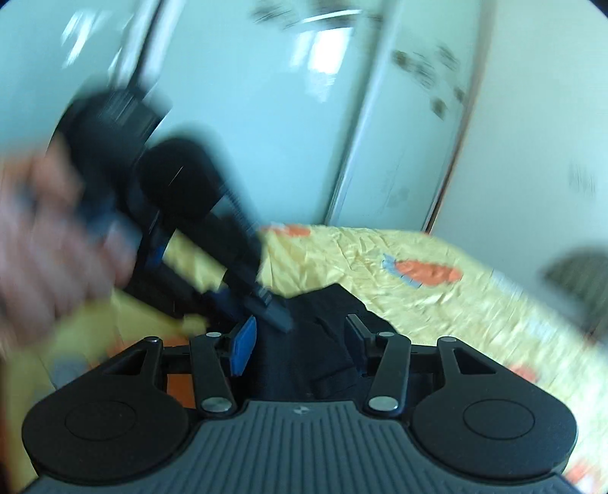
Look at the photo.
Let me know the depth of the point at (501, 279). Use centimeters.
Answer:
about 63.9 cm
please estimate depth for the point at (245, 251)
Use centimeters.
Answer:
about 17.2 cm
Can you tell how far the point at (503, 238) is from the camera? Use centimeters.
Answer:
about 118.2 cm
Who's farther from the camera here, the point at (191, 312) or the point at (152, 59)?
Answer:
the point at (152, 59)
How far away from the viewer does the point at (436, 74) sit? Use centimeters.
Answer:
about 102.1 cm
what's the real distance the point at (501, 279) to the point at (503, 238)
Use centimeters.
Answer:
about 74.3 cm
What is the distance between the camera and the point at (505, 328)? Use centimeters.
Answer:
about 38.9 cm
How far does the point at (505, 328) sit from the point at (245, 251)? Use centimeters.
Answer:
about 46.5 cm
